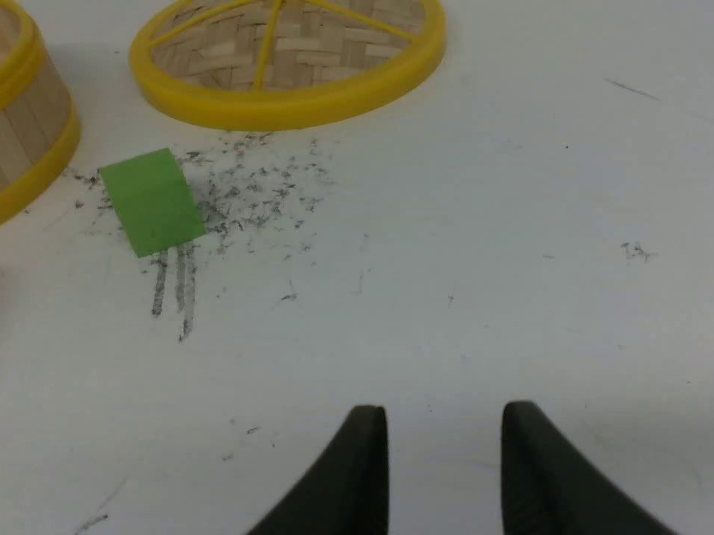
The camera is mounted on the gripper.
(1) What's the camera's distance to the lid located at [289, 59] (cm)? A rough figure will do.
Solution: The depth is 43cm.
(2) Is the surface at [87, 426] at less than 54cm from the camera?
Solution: Yes.
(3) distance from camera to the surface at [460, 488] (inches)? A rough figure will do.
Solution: Maybe 9in.
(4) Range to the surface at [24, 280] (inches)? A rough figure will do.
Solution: It's 13in away.
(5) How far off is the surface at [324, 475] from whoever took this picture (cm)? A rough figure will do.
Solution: Depth: 9cm.
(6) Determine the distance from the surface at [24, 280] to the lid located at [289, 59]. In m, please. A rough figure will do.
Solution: My estimate is 0.20m.
